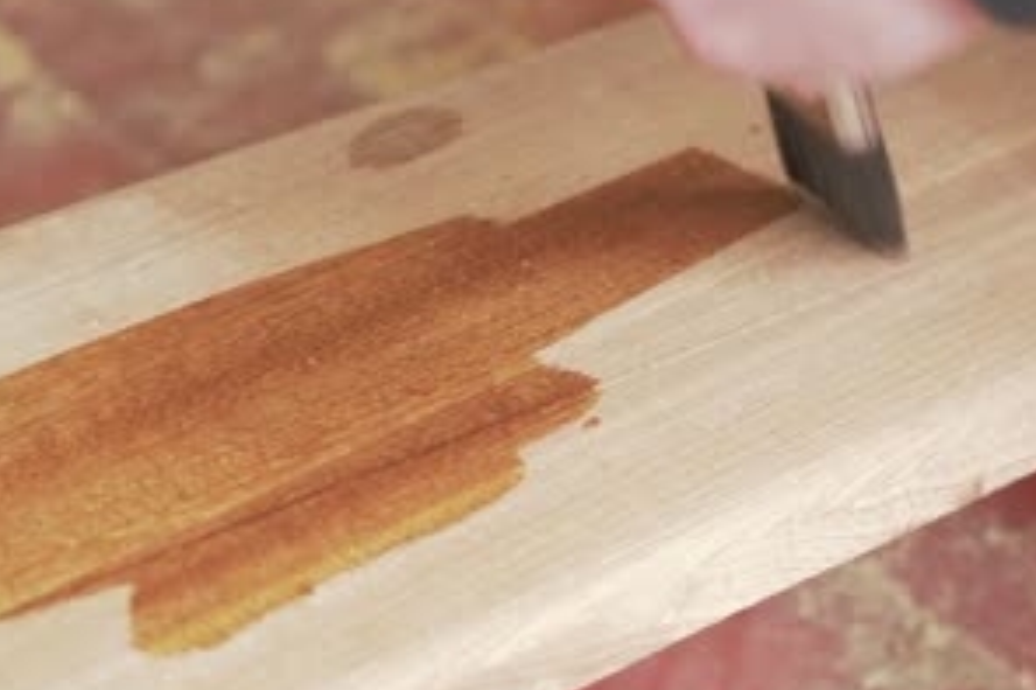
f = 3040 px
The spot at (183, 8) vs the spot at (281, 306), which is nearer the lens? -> The spot at (281, 306)
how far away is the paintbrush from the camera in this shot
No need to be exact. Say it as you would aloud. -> Eighty-two centimetres
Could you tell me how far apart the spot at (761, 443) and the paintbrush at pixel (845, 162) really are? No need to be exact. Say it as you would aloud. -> Eight centimetres
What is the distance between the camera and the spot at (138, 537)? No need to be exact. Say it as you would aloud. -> Seventy-eight centimetres
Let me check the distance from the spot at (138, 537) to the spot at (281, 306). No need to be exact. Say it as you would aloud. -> Nine centimetres
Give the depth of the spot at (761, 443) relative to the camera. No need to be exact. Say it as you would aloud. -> Seventy-nine centimetres
